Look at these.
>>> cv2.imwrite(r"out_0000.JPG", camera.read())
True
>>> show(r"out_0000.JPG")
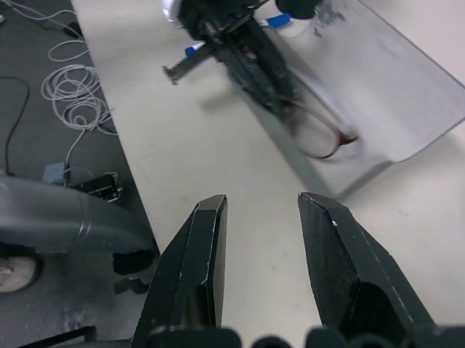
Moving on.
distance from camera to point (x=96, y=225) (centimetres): 44
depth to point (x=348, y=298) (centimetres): 6
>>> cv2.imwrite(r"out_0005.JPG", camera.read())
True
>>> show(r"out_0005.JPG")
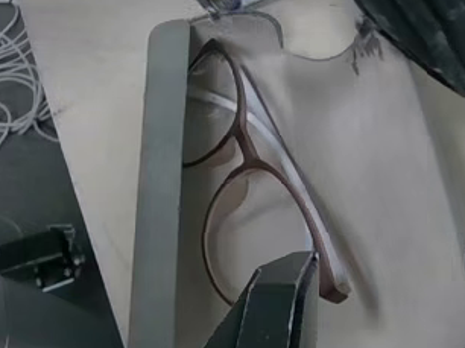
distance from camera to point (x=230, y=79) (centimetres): 24
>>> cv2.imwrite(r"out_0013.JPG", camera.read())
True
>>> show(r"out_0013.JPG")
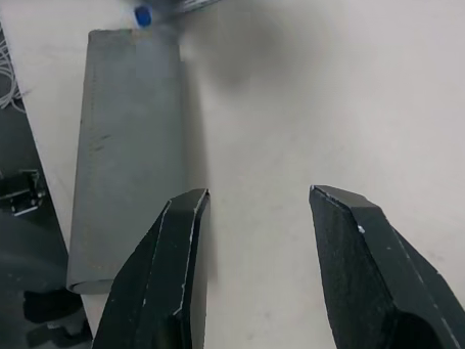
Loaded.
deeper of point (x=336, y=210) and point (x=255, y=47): point (x=255, y=47)
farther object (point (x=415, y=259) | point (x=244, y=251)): point (x=244, y=251)
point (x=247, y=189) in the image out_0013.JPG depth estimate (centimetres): 21
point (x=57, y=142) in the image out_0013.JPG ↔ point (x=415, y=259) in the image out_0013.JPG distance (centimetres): 19
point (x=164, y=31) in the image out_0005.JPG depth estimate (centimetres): 23
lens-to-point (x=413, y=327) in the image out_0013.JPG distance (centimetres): 6
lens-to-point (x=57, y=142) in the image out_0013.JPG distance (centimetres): 21
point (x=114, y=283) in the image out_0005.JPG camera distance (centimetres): 20
